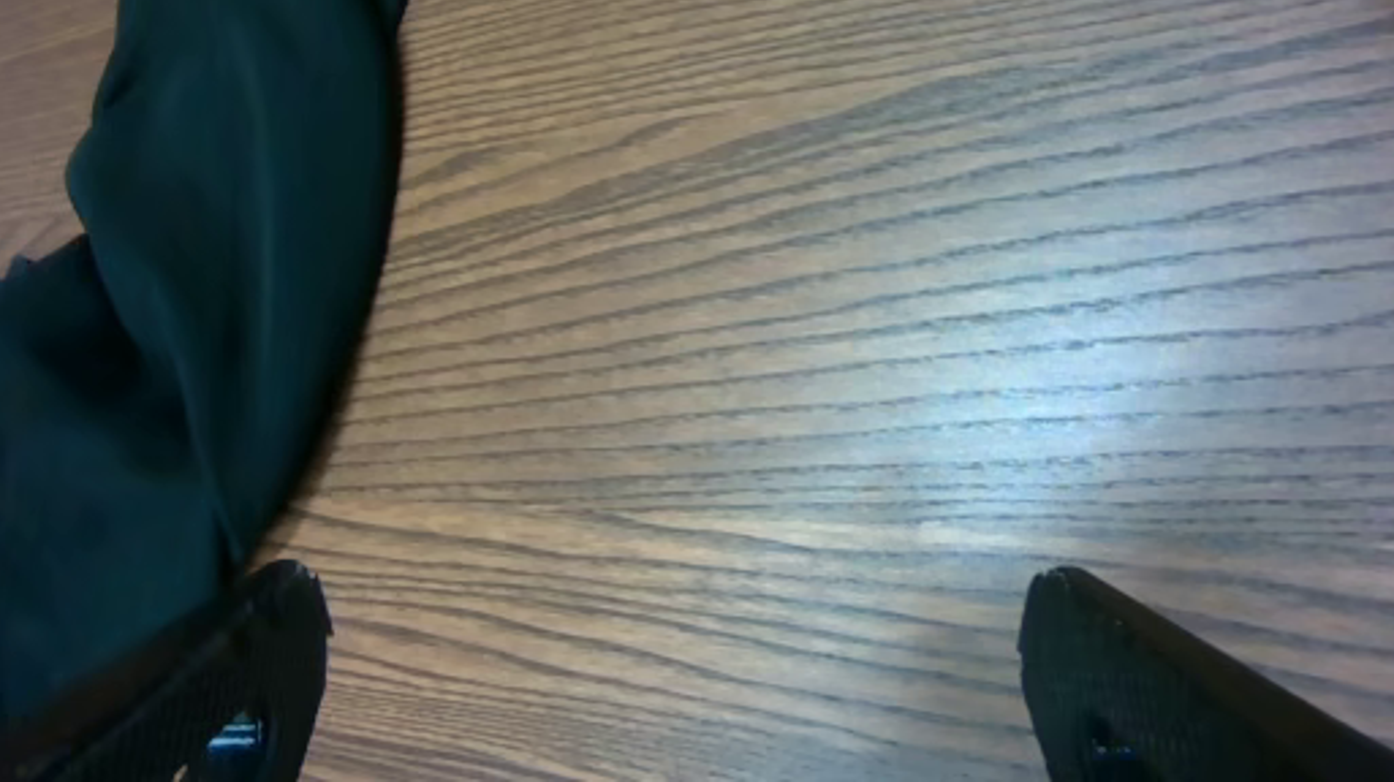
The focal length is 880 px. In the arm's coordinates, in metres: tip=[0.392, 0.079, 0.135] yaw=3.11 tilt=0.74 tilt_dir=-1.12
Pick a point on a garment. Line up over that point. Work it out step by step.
Garment: at (85, 457)
Spot straight below the gripper: (893, 537)
Gap right in the image ≈ -0.266 m
Gap up in the image ≈ 0.019 m
Image right, in the arm's axes = (cos(yaw), sin(yaw)) = (cos(3.11), sin(3.11)) = (-1.000, 0.032)
Image up, in the arm's axes = (-sin(yaw), cos(yaw)) = (-0.032, -1.000)
Move = gap right * image right + gap up * image up = -0.266 * (-1.000, 0.032) + 0.019 * (-0.032, -1.000) = (0.265, -0.028) m
New position = tip + move = (0.392, 0.079) + (0.265, -0.028) = (0.657, 0.051) m
Distance to move = sqrt(0.265^2 + (-0.028)^2) = 0.266 m
Lined up to begin with (within 0.02 m)? 0.266 >= 0.02, so no
